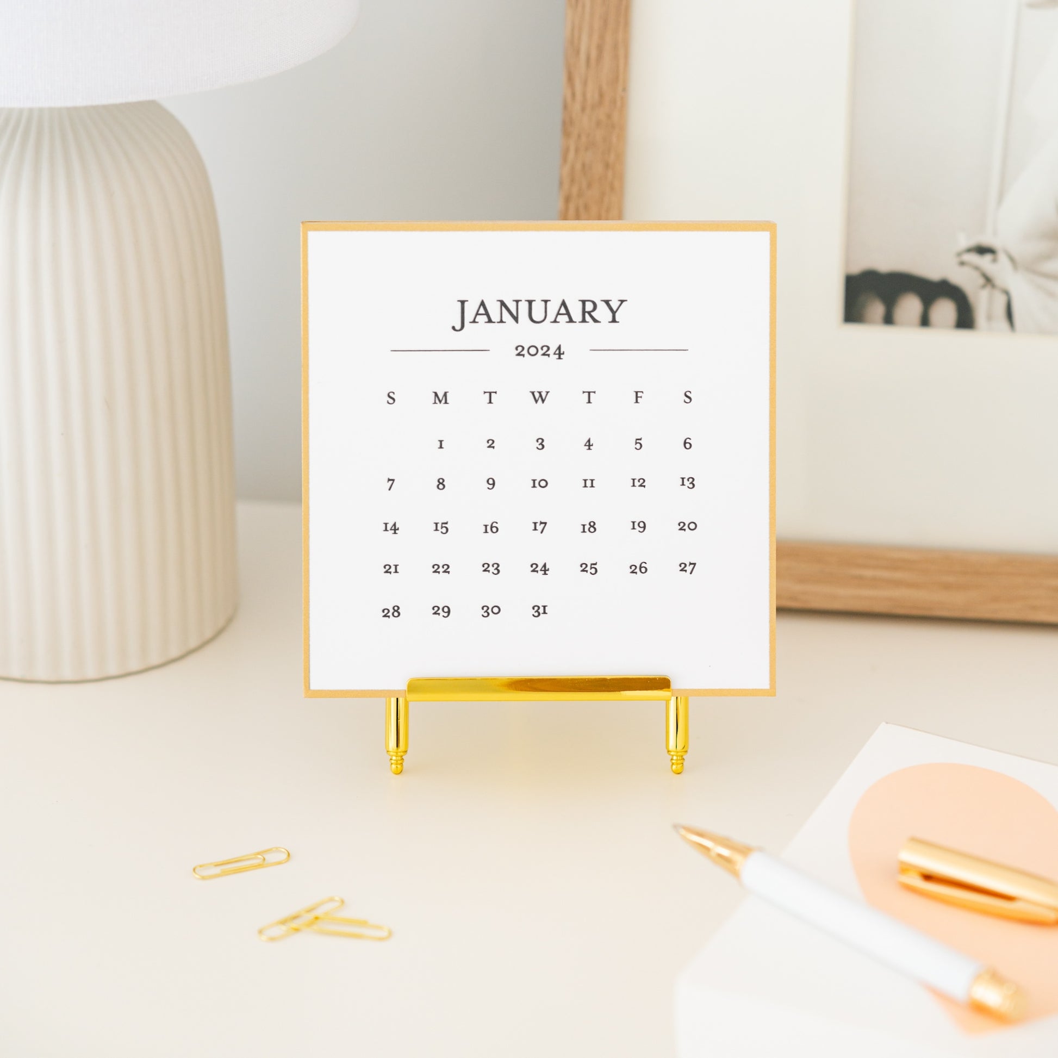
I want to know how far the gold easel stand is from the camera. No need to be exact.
54 centimeters.

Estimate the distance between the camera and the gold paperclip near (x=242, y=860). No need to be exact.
53 centimeters.

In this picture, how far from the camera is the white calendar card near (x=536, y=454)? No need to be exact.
54 centimeters.

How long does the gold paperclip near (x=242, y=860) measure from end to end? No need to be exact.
3 centimeters.

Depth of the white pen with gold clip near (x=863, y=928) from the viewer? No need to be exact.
42 centimeters.

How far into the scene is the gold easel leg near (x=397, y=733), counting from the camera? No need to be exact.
56 centimeters.

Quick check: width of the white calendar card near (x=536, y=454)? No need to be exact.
13 centimeters.

